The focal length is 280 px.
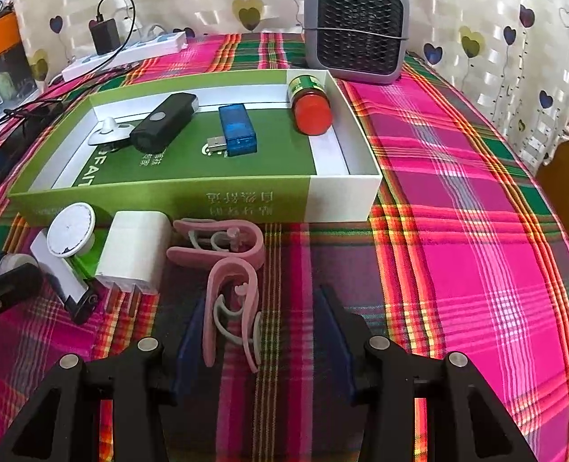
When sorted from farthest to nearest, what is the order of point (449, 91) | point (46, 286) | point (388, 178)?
1. point (449, 91)
2. point (388, 178)
3. point (46, 286)

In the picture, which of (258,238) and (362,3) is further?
(362,3)

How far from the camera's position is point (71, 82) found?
1.116 feet

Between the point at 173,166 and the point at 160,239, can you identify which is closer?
the point at 160,239

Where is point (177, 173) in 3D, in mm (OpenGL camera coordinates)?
(-73, 39, -175)

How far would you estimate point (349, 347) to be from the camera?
7.9 cm

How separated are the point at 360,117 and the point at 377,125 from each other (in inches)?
0.67

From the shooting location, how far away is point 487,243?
0.149 metres

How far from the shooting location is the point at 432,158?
0.197 metres

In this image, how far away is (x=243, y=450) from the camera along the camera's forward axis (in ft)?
0.278

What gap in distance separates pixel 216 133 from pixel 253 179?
103 millimetres

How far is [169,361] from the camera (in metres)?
0.068

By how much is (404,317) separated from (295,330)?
0.054 meters

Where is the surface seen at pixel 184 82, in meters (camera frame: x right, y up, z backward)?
(-0.087, 0.134, -0.210)

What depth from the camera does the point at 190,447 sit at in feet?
0.271

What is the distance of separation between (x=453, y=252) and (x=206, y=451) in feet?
0.540

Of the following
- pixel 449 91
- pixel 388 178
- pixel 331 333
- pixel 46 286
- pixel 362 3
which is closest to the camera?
pixel 331 333

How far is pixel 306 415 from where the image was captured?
95mm

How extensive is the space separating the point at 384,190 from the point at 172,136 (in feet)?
0.527

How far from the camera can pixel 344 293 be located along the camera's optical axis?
13.0 cm

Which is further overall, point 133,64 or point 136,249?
point 133,64

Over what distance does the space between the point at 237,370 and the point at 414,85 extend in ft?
1.216

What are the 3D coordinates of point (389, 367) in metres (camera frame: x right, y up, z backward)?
(0.031, -0.039, -0.068)
